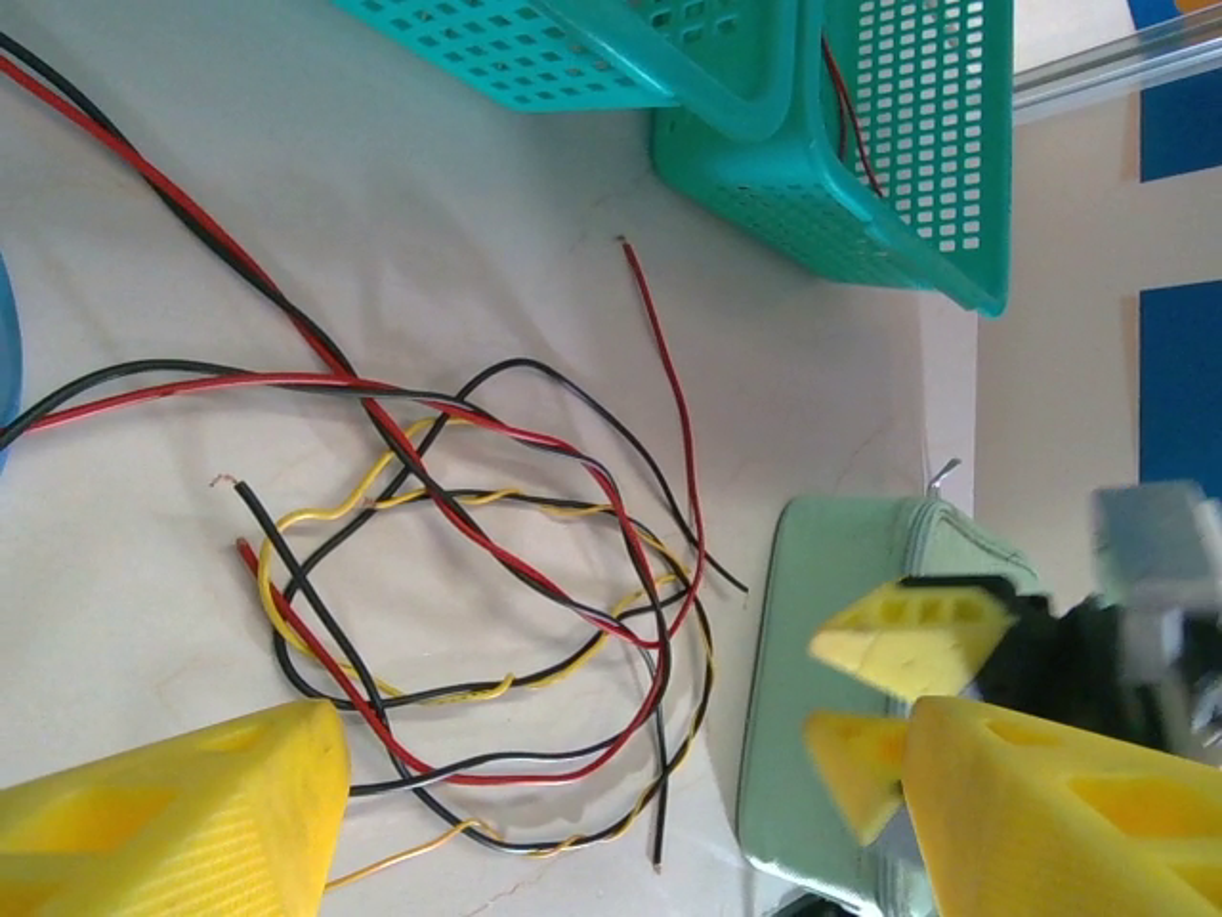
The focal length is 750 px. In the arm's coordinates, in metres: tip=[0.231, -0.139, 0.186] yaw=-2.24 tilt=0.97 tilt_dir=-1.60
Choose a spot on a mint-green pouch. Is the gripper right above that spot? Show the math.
Mint-green pouch: at (842, 545)
Spot straight below the gripper: (156, 615)
Gap right in the picture ≈ 0.330 m
Gap up in the picture ≈ 0.006 m
Picture right, in the arm's axes = (cos(yaw), sin(yaw)) = (cos(-2.24), sin(-2.24)) = (-0.620, -0.784)
Picture up, in the arm's axes = (-sin(yaw), cos(yaw)) = (0.784, -0.620)
Move = gap right × picture right + gap up × picture up = 0.330 × (-0.620, -0.784) + 0.006 × (0.784, -0.620) = (-0.200, -0.262) m
New position = tip + move = (0.231, -0.139) + (-0.200, -0.262) = (0.031, -0.401) m
Length of the move = √((-0.200)² + (-0.262)²) = 0.330 m
Lined up (within 0.02 m)? 0.330 ≥ 0.02, so no
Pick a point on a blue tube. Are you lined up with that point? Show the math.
Blue tube: at (10, 335)
Spot straight below the gripper: (156, 615)
Gap right in the picture ≈ -0.036 m
Gap up in the picture ≈ 0.072 m
Picture right, in the arm's axes = (cos(yaw), sin(yaw)) = (cos(-2.24), sin(-2.24)) = (-0.620, -0.784)
Picture up, in the arm's axes = (-sin(yaw), cos(yaw)) = (0.784, -0.620)
Move = gap right × picture right + gap up × picture up = -0.036 × (-0.620, -0.784) + 0.072 × (0.784, -0.620) = (0.079, -0.016) m
New position = tip + move = (0.231, -0.139) + (0.079, -0.016) = (0.310, -0.155) m
Length of the move = √(0.079² + (-0.016)²) = 0.081 m
Lined up (within 0.02 m)? 0.081 ≥ 0.02, so no
